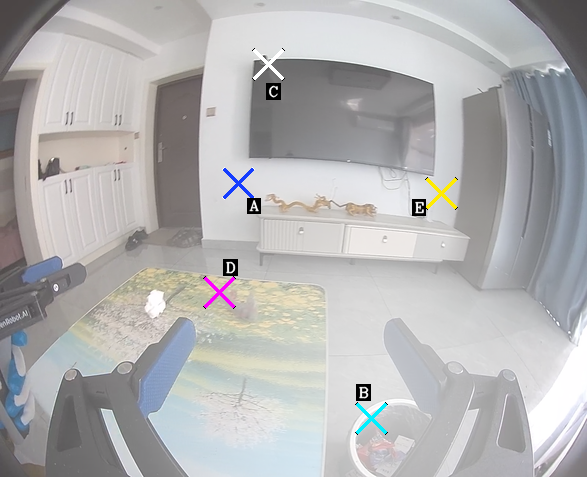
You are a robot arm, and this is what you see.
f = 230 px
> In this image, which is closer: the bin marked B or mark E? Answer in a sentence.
It looks like the bin marked B is nearer.
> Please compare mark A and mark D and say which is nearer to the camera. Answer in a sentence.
I'd say mark D.
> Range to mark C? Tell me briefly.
Estimated at 1.33 m.
